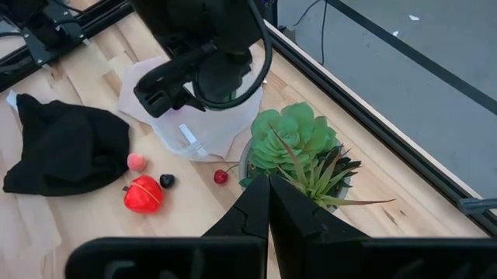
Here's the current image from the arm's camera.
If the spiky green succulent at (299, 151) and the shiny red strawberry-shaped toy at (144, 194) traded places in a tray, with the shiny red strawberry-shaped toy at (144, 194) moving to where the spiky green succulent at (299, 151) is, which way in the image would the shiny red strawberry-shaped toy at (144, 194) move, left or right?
Right.
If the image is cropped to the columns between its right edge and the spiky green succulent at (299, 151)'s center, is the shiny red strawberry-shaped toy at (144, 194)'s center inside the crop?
No.
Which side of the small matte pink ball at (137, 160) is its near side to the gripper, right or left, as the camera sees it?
Right.
